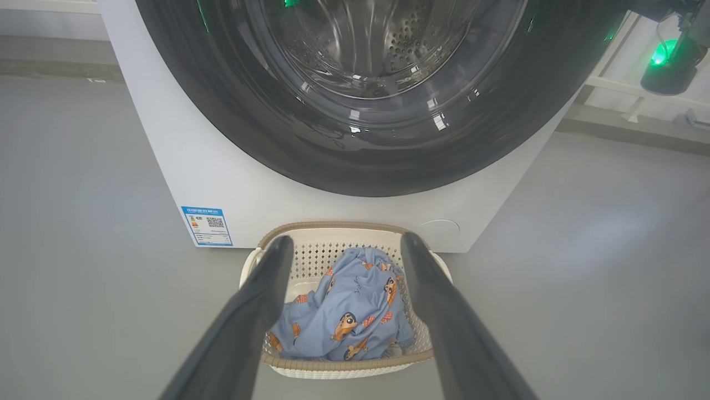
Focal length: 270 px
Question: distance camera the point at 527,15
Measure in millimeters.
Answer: Approx. 277 mm.

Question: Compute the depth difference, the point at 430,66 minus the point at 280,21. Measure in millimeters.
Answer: Approx. 60 mm.

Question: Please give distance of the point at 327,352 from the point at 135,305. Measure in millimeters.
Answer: Approx. 342 mm.

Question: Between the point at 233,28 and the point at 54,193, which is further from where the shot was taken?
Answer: The point at 54,193.

